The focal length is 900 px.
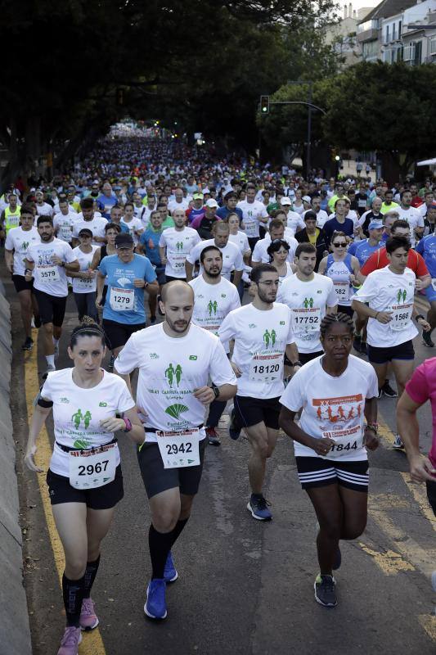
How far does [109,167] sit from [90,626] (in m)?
68.9

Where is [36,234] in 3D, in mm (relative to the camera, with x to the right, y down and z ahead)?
(-2565, -1311, 12648)

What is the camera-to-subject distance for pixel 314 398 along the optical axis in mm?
5395

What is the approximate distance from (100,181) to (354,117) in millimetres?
14856

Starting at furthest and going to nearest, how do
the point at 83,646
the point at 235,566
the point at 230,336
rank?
the point at 230,336 → the point at 235,566 → the point at 83,646

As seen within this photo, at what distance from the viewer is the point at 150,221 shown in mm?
14922

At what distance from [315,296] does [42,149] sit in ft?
157

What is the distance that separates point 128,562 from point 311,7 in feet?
102

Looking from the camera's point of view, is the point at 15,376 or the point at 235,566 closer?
the point at 235,566

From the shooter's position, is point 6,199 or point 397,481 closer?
point 397,481

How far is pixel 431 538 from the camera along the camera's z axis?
6383mm

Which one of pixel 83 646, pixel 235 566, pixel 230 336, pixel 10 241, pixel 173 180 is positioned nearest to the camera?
pixel 83 646

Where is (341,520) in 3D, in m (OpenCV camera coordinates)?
(0.74, 1.15, 5.35)

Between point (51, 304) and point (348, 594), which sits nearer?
point (348, 594)

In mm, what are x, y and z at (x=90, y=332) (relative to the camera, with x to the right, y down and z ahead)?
(-719, 30, 5043)

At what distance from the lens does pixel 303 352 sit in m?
8.54

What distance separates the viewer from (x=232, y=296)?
340 inches

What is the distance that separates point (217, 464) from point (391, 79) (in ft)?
147

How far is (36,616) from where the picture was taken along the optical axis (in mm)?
5336

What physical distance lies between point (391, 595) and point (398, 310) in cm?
331

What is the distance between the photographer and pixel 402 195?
719 inches

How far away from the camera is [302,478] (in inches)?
213

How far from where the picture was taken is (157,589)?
17.3ft
